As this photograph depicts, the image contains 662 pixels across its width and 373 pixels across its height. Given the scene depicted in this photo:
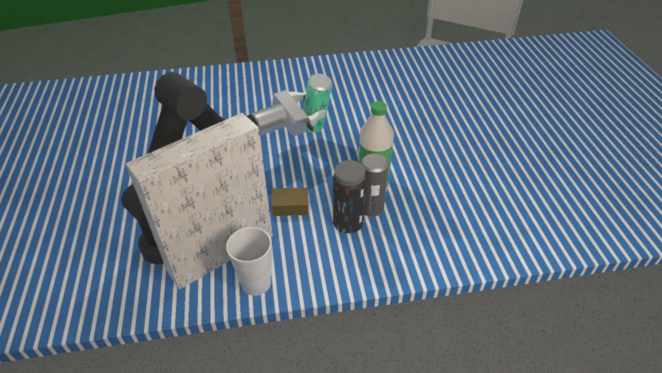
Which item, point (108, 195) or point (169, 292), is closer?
point (169, 292)

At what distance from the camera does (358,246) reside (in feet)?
3.291

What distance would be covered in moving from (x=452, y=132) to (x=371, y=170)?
0.379 meters

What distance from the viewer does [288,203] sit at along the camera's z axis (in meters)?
1.046

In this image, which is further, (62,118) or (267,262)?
(62,118)

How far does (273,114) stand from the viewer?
3.469 ft

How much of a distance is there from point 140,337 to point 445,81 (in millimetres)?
1006

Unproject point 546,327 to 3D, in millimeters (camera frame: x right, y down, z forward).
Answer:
(815, 533, 1930)

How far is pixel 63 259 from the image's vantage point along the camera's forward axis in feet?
3.230

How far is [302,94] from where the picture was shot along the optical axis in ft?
3.708

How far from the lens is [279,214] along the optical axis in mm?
1058

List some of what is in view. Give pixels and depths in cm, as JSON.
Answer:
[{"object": "can", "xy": [374, 183], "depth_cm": 98.7}, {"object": "cup", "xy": [251, 249], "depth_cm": 92.1}, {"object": "box", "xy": [202, 195], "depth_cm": 83.7}]

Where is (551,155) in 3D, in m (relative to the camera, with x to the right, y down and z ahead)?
(0.517, -0.074, 1.195)

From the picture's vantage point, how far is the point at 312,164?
1.175 m

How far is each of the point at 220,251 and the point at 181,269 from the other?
7.8cm

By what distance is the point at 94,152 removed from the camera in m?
1.210

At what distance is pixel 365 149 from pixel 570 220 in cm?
45.0

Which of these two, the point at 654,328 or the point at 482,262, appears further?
the point at 654,328
